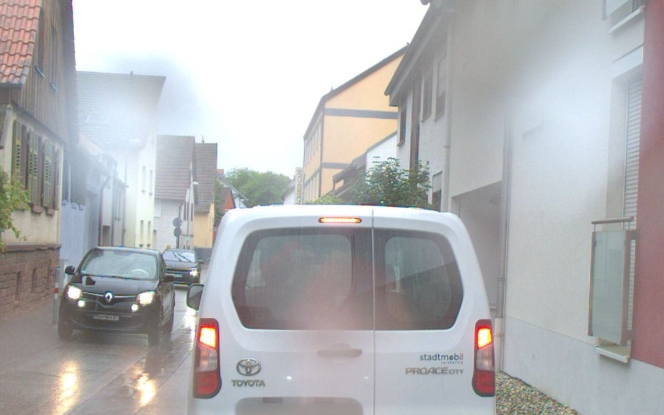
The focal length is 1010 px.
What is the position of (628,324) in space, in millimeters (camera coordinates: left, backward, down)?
(-2487, -8269, 936)

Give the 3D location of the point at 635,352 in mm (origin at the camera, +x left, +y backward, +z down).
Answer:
(-2604, -8458, 1190)

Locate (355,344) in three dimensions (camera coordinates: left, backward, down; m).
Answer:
(-0.13, -5.43, 0.71)

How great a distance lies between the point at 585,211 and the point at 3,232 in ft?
38.4

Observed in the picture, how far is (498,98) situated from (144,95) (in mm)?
45289

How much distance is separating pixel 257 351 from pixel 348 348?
0.49 meters

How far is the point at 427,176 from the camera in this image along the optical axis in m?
20.9

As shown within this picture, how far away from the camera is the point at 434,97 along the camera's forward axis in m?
23.0

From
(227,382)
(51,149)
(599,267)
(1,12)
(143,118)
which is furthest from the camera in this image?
(143,118)

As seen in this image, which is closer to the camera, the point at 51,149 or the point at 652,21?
the point at 652,21

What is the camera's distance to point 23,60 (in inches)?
780

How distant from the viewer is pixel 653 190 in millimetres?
8157

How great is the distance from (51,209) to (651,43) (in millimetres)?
19624

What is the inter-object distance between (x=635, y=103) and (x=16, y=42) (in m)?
14.2

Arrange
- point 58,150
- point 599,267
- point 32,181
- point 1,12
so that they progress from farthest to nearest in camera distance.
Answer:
point 58,150
point 32,181
point 1,12
point 599,267

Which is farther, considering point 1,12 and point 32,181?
point 32,181

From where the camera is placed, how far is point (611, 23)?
955cm

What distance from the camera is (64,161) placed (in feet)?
91.7

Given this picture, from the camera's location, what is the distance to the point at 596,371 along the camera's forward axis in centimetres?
952

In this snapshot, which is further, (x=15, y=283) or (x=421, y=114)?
(x=421, y=114)

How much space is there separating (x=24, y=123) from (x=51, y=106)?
309 centimetres

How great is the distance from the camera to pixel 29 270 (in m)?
22.7

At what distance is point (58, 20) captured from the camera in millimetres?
25359
